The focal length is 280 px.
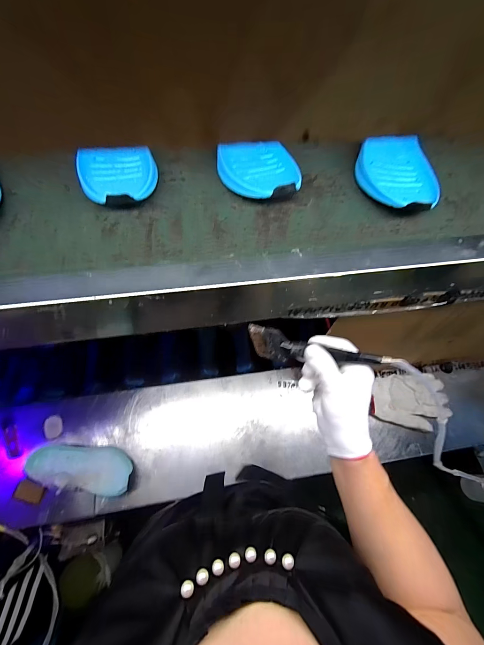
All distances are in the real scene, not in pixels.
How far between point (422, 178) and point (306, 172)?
0.156 metres

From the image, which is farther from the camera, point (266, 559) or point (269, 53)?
point (269, 53)

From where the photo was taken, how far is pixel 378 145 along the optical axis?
41.2 cm

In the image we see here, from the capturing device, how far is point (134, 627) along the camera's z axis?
0.207 meters

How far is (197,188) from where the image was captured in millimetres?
385

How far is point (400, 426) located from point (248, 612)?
1.886 feet

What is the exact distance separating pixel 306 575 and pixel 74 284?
0.340m

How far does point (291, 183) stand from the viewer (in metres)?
0.333

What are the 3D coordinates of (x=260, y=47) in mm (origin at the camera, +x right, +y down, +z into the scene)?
(41, -622, 642)

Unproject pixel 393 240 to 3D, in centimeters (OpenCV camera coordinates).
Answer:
(19.3, -10.5, 36.1)

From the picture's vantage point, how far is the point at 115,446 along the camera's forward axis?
60.5 cm

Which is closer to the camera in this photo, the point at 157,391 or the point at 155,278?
the point at 155,278

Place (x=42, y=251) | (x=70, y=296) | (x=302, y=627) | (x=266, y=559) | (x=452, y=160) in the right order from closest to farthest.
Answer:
(x=302, y=627) < (x=266, y=559) < (x=70, y=296) < (x=42, y=251) < (x=452, y=160)

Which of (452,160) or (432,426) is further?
(432,426)

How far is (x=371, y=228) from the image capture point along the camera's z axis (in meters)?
0.367

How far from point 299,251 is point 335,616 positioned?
1.049ft

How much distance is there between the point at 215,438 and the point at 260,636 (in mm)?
441

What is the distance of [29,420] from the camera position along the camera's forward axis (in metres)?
0.613

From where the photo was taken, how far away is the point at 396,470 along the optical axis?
1.227 m

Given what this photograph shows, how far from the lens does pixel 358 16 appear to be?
0.570 metres

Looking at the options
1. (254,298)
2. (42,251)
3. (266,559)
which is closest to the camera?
(266,559)

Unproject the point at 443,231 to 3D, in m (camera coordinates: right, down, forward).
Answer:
(0.265, -0.119, 0.373)

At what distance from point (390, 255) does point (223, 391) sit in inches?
18.08
